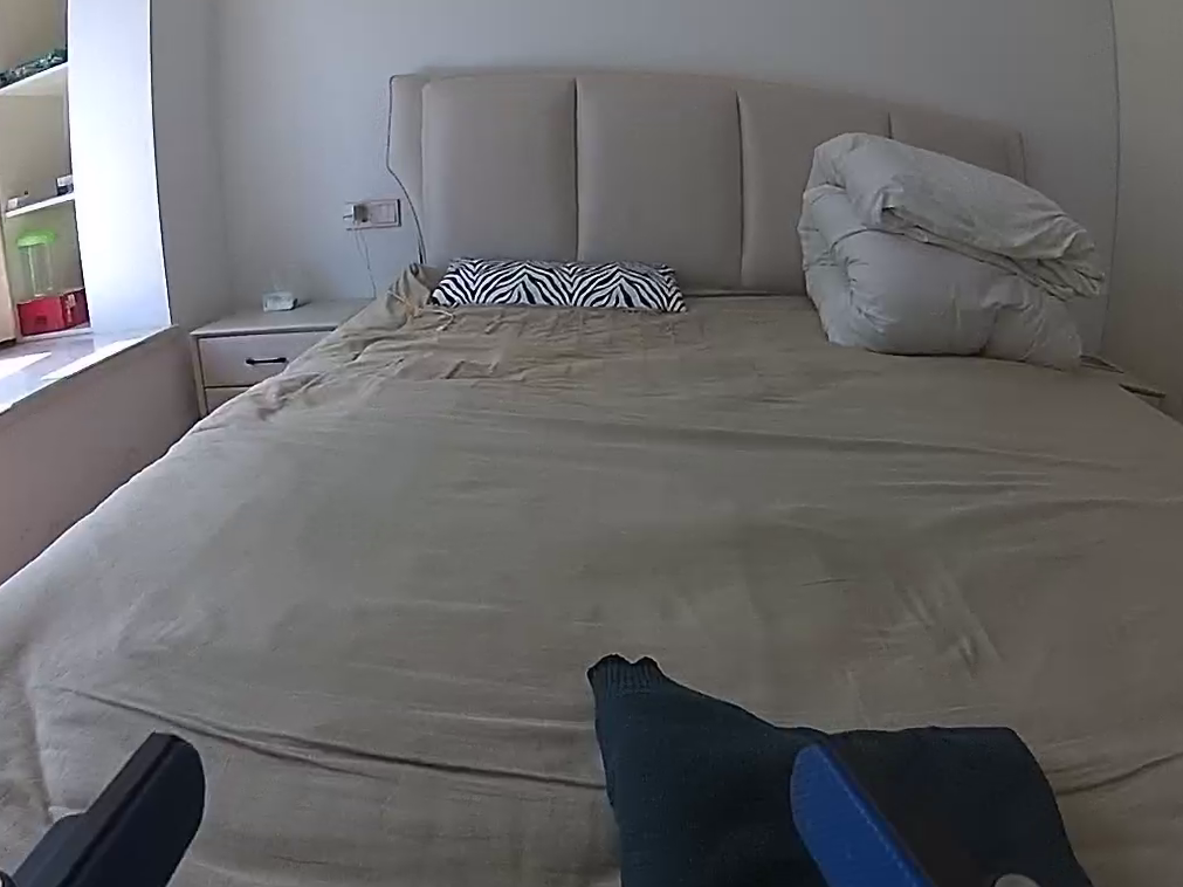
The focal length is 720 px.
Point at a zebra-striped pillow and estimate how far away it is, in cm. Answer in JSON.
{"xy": [476, 284], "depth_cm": 156.0}
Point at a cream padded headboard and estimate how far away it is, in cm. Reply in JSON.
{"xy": [683, 173], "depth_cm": 161.4}
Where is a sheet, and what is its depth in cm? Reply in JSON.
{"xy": [372, 580], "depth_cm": 49.9}
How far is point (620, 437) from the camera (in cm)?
76.8
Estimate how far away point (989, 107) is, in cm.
144.2
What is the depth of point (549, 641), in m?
0.434
